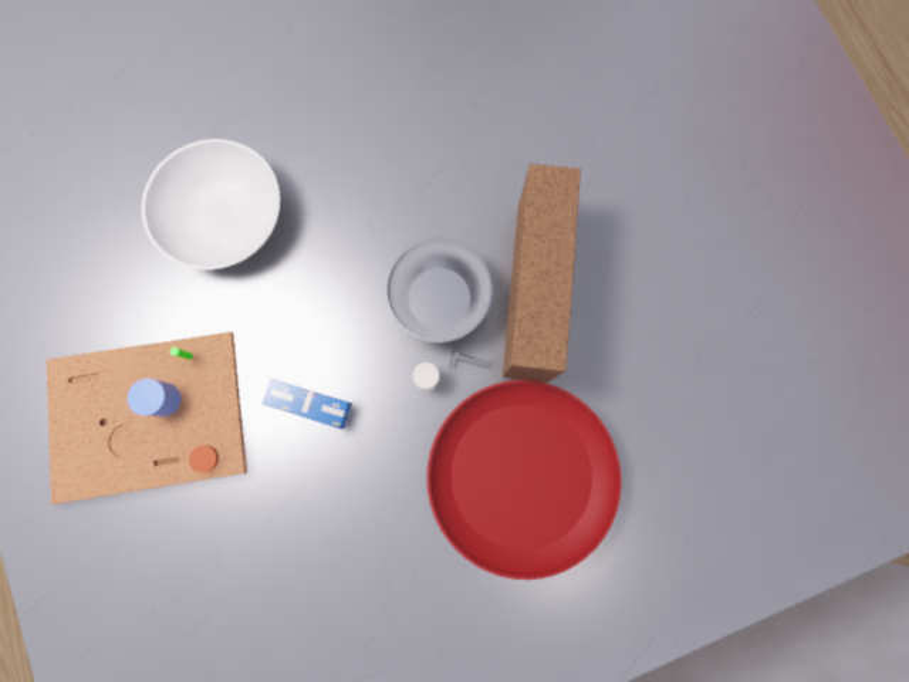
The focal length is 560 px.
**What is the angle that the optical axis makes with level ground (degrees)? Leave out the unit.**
80

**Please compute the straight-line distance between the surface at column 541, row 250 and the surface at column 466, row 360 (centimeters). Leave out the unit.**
13.6

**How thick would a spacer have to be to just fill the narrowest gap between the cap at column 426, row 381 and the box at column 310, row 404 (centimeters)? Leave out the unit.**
6.5

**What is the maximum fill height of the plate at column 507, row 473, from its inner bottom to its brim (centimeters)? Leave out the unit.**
1.9

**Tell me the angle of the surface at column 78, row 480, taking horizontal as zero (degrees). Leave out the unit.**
0

